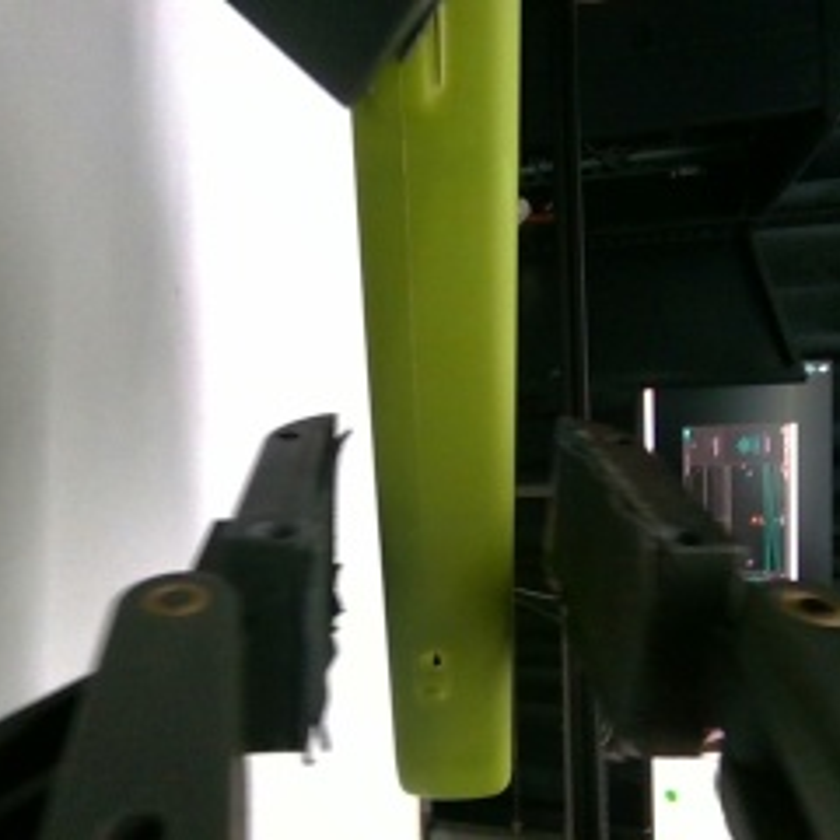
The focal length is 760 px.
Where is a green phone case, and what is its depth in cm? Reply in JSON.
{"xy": [439, 110], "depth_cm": 8.3}
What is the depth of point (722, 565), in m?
0.076
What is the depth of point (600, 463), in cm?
9.6
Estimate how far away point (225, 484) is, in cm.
24.3
